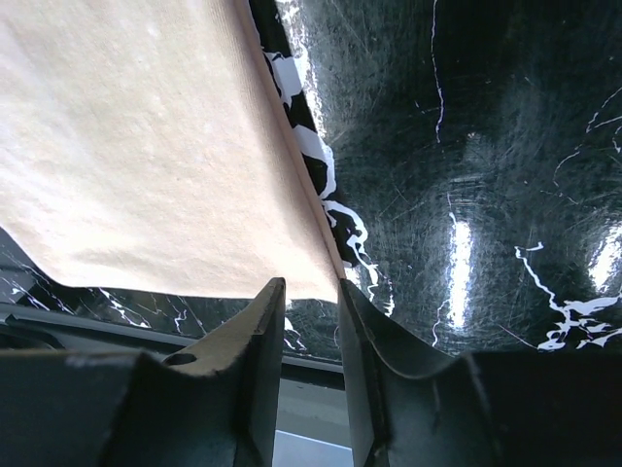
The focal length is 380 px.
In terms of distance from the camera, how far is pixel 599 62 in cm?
10.6

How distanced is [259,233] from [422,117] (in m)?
0.10

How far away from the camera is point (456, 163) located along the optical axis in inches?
5.52

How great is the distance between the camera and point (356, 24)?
118mm

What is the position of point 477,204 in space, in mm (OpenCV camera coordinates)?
(64, -13, 149)

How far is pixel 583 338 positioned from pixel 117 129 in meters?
0.24

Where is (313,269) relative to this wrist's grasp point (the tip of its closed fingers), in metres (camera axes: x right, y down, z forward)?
(0.001, -0.002, 0.052)

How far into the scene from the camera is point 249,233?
0.644ft

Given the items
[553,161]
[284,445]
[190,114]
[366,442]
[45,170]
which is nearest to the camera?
[366,442]

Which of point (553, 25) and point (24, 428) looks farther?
point (553, 25)

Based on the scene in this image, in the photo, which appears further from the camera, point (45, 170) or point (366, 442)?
point (45, 170)

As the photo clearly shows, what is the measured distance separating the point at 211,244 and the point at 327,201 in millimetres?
78

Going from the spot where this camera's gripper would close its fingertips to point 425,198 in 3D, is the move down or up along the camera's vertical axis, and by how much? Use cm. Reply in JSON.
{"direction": "up", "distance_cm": 3.5}

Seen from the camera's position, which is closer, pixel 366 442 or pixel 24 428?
pixel 24 428

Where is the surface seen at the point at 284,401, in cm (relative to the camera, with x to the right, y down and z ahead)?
(-2.8, 14.9, 34.5)

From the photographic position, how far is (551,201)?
5.49 inches

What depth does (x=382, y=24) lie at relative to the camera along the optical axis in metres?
0.12

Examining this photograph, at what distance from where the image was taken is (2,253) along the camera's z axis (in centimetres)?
31.4

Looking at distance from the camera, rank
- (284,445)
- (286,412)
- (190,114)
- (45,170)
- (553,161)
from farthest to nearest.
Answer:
(284,445)
(286,412)
(45,170)
(190,114)
(553,161)

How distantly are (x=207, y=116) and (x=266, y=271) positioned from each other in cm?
9.2

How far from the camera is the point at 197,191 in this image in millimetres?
188

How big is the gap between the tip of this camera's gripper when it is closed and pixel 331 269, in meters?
0.05

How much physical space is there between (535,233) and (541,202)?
0.01m

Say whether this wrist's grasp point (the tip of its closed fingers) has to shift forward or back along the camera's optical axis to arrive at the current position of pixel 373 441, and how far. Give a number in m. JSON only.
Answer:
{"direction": "back", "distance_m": 0.085}

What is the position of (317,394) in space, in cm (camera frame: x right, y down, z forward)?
(0.2, 13.0, 31.5)

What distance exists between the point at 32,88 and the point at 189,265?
0.12 m

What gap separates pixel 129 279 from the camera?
0.27 m
